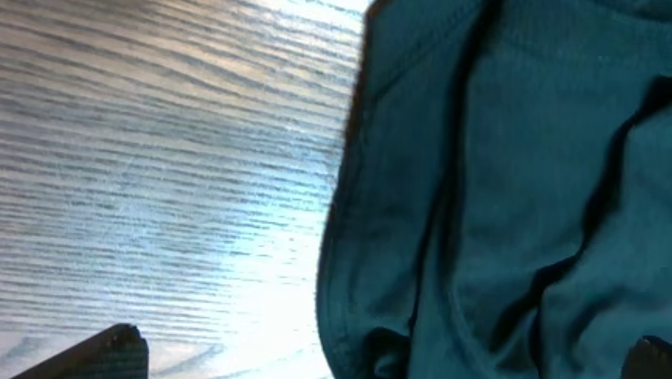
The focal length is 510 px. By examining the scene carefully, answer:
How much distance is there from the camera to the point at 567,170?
0.169 meters

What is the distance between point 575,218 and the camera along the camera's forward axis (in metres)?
0.177

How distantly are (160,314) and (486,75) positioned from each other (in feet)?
0.458

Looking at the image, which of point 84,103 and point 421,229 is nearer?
point 84,103

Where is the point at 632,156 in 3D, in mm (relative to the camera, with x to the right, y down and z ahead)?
(104, -12, 166)

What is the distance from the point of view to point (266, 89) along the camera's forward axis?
152 mm

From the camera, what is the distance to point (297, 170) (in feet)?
0.547

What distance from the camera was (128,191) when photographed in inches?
6.42

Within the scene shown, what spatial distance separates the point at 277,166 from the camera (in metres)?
0.165

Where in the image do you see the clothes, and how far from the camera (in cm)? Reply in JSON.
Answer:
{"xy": [620, 160], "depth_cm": 16.9}

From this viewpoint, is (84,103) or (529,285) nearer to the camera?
(84,103)

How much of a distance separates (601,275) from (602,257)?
0.038 ft

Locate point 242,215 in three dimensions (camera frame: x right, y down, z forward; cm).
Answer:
(-3.0, 0.8, 17.2)

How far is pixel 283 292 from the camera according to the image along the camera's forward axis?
19.1 centimetres

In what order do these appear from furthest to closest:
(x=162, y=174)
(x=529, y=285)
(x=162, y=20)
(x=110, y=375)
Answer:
(x=529, y=285) → (x=162, y=174) → (x=162, y=20) → (x=110, y=375)

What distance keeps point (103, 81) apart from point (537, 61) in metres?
0.127

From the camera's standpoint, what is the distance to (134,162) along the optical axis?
158mm
